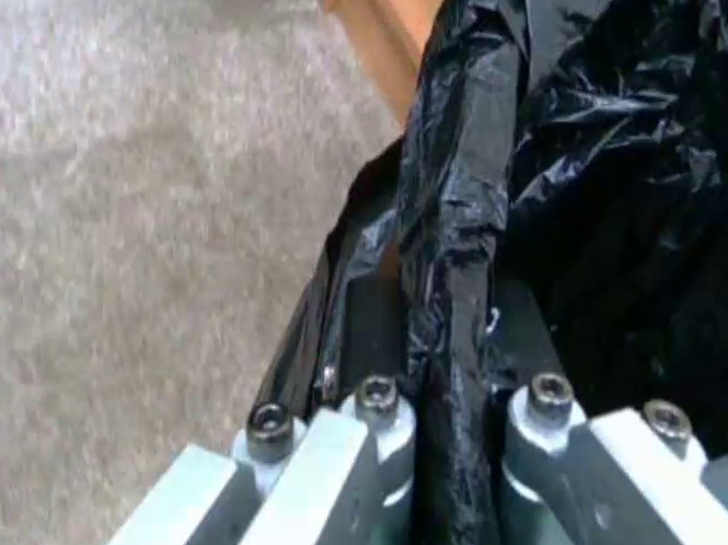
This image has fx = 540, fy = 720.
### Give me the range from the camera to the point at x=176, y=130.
It's about 0.414 metres away.

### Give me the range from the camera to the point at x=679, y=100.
It's about 0.168 metres away.

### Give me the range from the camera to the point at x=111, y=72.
It's about 0.410 metres away.

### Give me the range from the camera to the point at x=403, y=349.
It's about 0.105 metres away.

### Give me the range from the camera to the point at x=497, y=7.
It's about 0.123 metres away.

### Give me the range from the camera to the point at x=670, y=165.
It's about 0.177 metres away.

